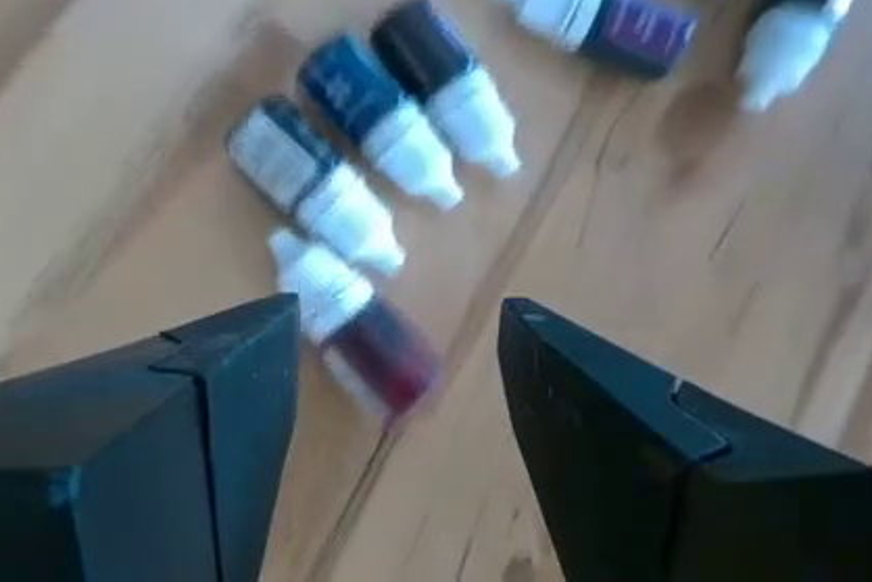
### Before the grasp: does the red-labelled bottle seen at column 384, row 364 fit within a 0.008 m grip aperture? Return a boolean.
False

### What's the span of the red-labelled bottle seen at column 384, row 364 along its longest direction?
It comes to about 0.048 m.

